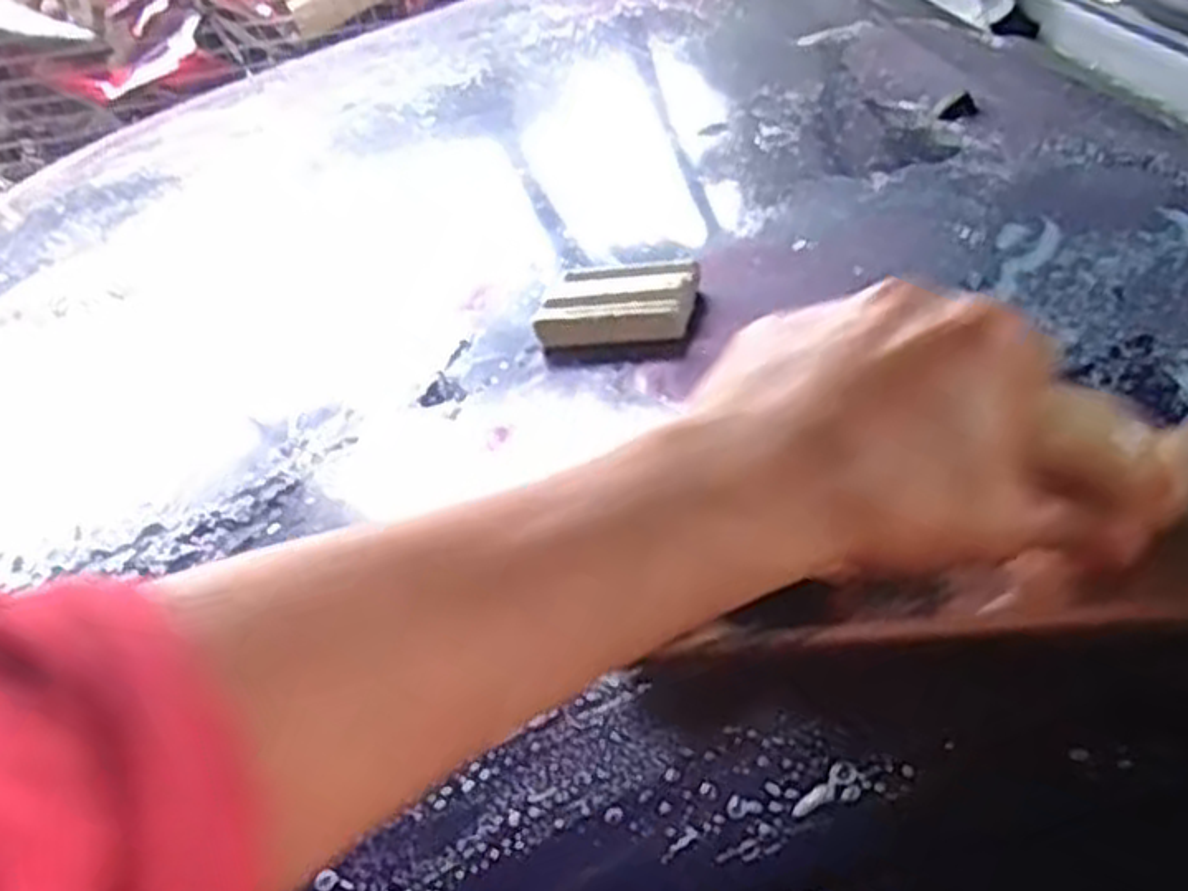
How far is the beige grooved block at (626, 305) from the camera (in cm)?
58.7
